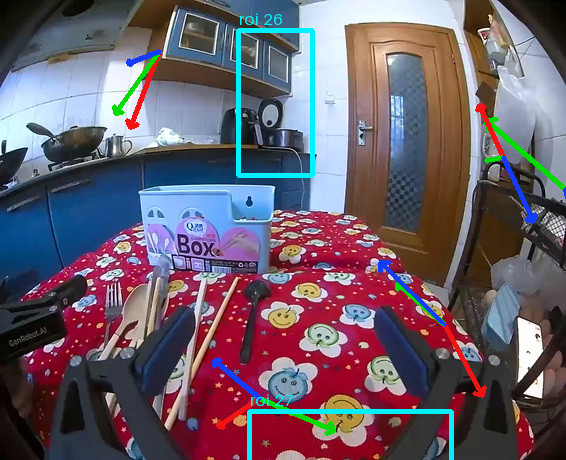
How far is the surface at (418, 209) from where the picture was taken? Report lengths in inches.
48.6 in
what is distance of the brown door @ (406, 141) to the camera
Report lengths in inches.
44.3 in
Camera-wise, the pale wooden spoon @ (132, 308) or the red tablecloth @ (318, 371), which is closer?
the red tablecloth
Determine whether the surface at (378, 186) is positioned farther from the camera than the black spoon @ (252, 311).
yes
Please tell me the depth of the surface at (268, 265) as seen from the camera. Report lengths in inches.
11.4 in
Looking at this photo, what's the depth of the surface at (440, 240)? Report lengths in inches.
46.6 in
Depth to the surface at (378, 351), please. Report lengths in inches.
5.8 in
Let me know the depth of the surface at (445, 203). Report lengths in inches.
43.2 in
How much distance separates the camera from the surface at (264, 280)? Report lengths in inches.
10.2 in
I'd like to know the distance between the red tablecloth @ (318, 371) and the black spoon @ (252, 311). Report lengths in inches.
3.5 in
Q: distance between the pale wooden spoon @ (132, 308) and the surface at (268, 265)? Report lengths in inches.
7.1 in
